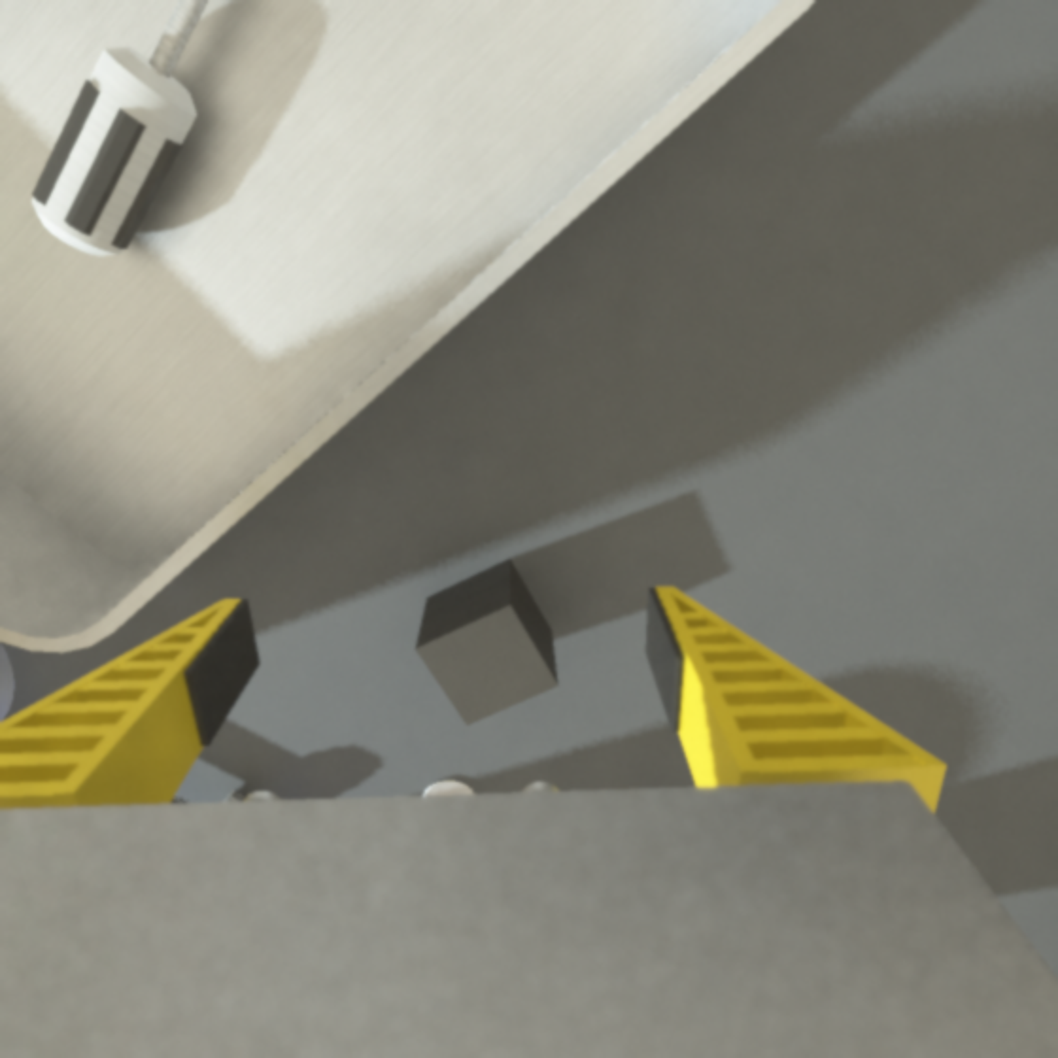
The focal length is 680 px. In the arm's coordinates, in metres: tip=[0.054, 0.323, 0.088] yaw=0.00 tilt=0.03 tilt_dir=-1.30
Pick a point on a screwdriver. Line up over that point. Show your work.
Screwdriver: at (118, 142)
Where the gripper would land: (468, 512)
Error right in the image ~ -0.068 m
Error up in the image ~ 0.097 m
Image right, in the arm's axes = (cos(yaw), sin(yaw)) = (cos(0.00), sin(0.00)) = (1.000, 0.000)
Image up, in the arm's axes = (-sin(yaw), cos(yaw)) = (0.000, 1.000)
Move = error right * image right + error up * image up = -0.068 * (1.000, 0.000) + 0.097 * (0.000, 1.000) = (-0.068, 0.097) m
Target = tip + move = (0.054, 0.323) + (-0.068, 0.097) = (-0.014, 0.420) m
Distance to move = sqrt((-0.068)**2 + 0.097**2) = 0.118 m
Lined up to begin with (within 0.02 m)? 0.118 >= 0.02, so no
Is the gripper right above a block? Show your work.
Block: at (488, 643)
Where the gripper would land: (468, 512)
Error right in the image ~ 0.006 m
Error up in the image ~ -0.027 m
Image right, in the arm's axes = (cos(yaw), sin(yaw)) = (cos(0.00), sin(0.00)) = (1.000, 0.000)
Image up, in the arm's axes = (-sin(yaw), cos(yaw)) = (0.000, 1.000)
Move = error right * image right + error up * image up = 0.006 * (1.000, 0.000) + (-0.027) * (0.000, 1.000) = (0.006, -0.027) m
Target = tip + move = (0.054, 0.323) + (0.006, -0.027) = (0.060, 0.296) m
Distance to move = sqrt(0.006**2 + (-0.027)**2) = 0.028 m
Lined up (within 0.02 m)? 0.028 >= 0.02, so no
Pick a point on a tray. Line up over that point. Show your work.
Tray: at (290, 246)
Where the gripper would land: (468, 512)
Error right in the image ~ -0.041 m
Error up in the image ~ 0.076 m
Image right, in the arm's axes = (cos(yaw), sin(yaw)) = (cos(0.00), sin(0.00)) = (1.000, 0.000)
Image up, in the arm's axes = (-sin(yaw), cos(yaw)) = (0.000, 1.000)
Move = error right * image right + error up * image up = -0.041 * (1.000, 0.000) + 0.076 * (0.000, 1.000) = (-0.041, 0.076) m
Target = tip + move = (0.054, 0.323) + (-0.041, 0.076) = (0.013, 0.399) m
Distance to move = sqrt((-0.041)**2 + 0.076**2) = 0.086 m
Lined up to begin with (within 0.02 m)? 0.086 >= 0.02, so no
